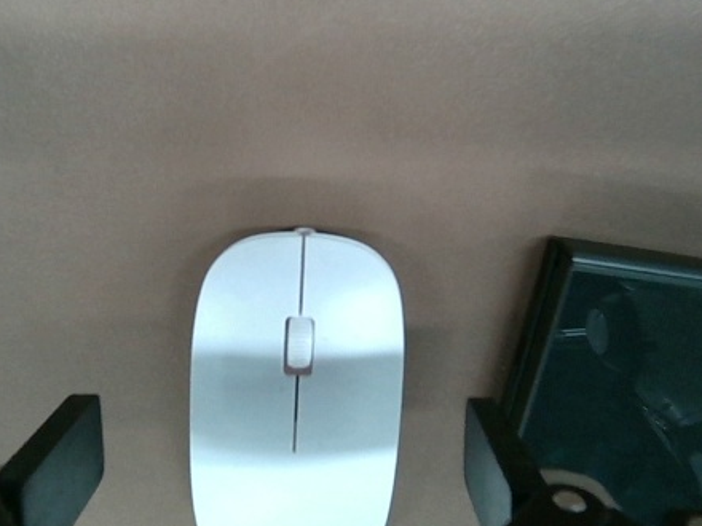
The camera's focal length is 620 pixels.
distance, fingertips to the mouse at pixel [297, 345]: 2.7 centimeters
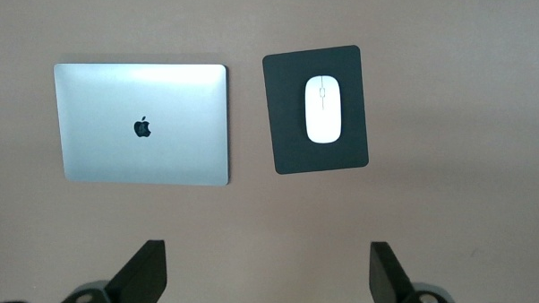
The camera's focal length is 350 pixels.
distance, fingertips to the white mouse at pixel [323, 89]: 43.1 centimeters
